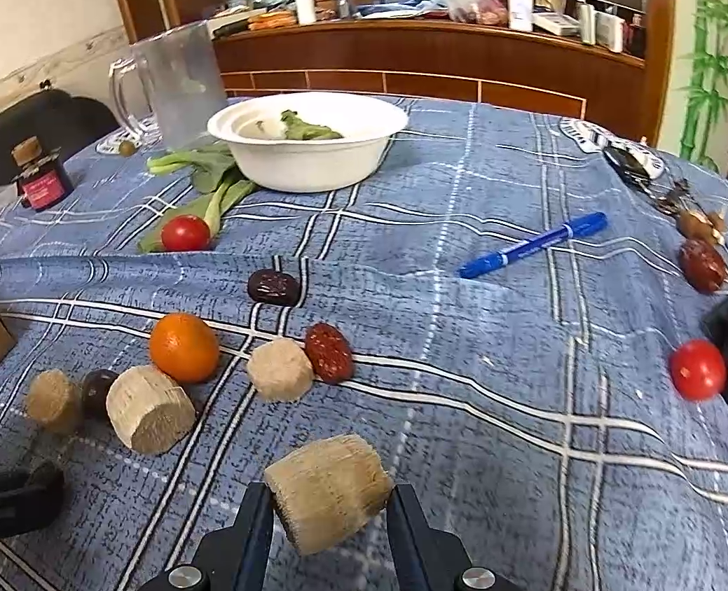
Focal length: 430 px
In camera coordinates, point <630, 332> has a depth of 19.4 cm.
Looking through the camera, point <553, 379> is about 17.5 cm away.
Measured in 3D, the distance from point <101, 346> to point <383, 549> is 19.0 cm.
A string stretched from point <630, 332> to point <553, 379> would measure 6.2 cm.
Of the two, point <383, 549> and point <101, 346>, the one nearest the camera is point <383, 549>.
